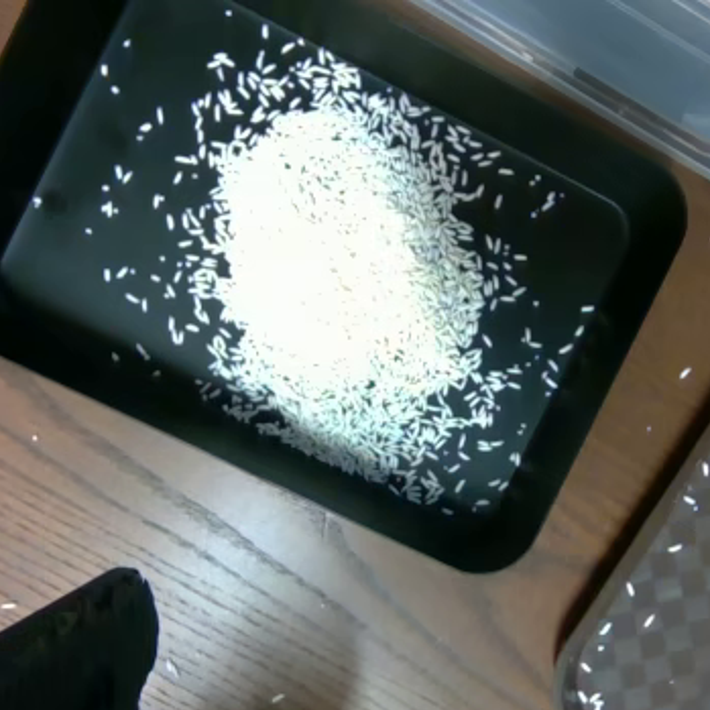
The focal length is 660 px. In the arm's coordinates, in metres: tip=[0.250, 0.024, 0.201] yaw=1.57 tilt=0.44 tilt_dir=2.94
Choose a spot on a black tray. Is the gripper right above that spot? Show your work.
Black tray: at (29, 234)
Where the gripper would land: (395, 431)
Error right in the image ≈ -0.162 m
Error up in the image ≈ 0.086 m
Image right, in the arm's axes = (cos(yaw), sin(yaw)) = (cos(1.57), sin(1.57)) = (0.001, 1.000)
Image up, in the arm's axes = (-sin(yaw), cos(yaw)) = (-1.000, 0.001)
Move = error right * image right + error up * image up = -0.162 * (0.001, 1.000) + 0.086 * (-1.000, 0.001) = (-0.086, -0.162) m
Goal = tip + move = (0.250, 0.024) + (-0.086, -0.162) = (0.164, -0.138) m
Length of the move = sqrt((-0.086)^2 + (-0.162)^2) = 0.183 m
Lined up (within 0.02 m)? 0.183 >= 0.02, so no
